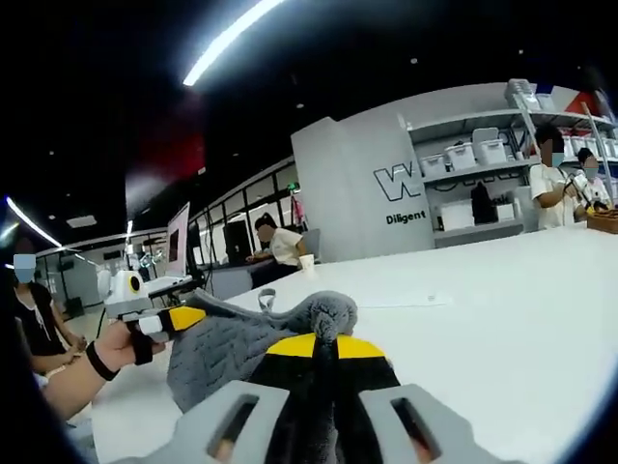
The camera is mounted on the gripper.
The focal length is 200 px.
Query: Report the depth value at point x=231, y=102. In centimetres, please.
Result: Roughly 189.4 centimetres.
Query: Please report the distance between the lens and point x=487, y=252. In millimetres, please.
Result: Looks like 551 millimetres.
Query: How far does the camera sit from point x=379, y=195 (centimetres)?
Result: Approximately 260.3 centimetres.
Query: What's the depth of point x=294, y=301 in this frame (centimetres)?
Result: I'd say 58.1 centimetres.
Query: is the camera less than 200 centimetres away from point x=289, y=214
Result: No
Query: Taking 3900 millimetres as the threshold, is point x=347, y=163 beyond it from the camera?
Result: No
